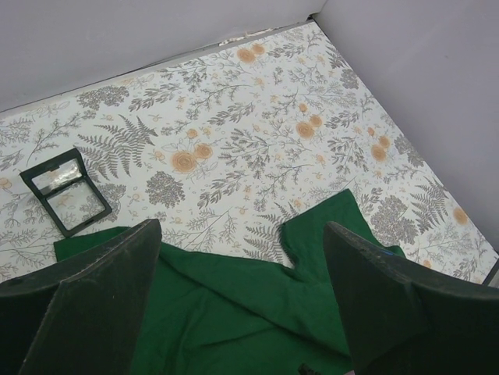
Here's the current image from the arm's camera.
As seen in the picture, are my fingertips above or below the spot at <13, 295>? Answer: The fingertips appear above the spot at <13, 295> in the picture.
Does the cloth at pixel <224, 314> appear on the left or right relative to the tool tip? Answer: The cloth at pixel <224, 314>? left.
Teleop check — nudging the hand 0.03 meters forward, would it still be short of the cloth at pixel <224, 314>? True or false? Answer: true
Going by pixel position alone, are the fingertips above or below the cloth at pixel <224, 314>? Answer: In the image, the fingertips are above the cloth at pixel <224, 314>.
